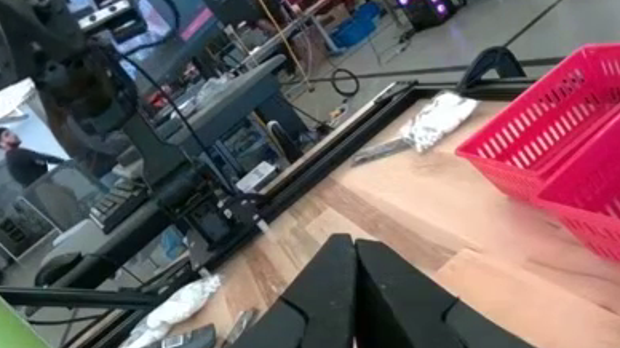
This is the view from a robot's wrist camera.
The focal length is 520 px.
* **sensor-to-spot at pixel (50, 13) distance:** 43.6cm.
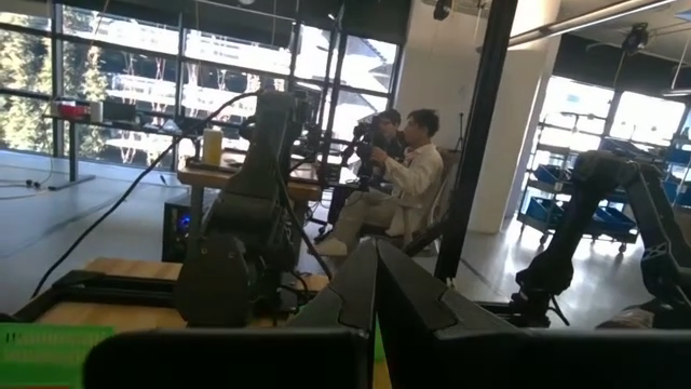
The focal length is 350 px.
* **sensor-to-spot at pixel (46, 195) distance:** 346.8cm.
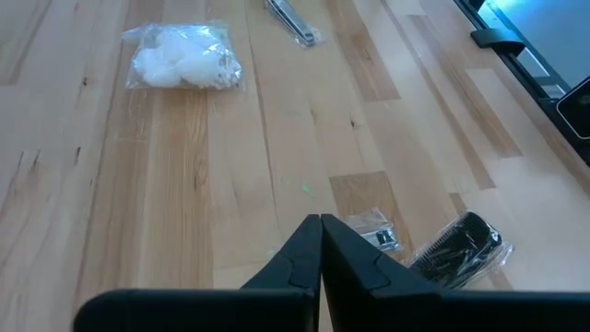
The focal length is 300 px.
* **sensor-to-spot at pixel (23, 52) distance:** 26.7cm.
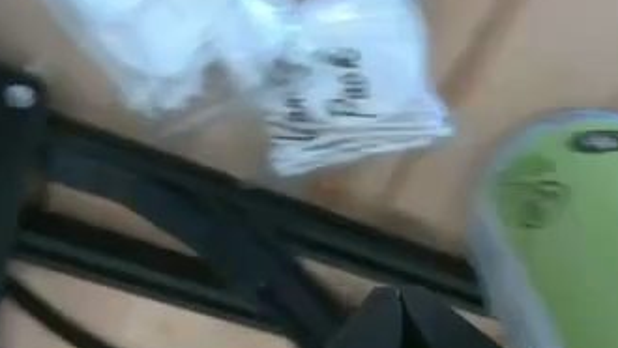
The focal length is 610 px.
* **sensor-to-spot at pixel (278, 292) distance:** 25.1cm.
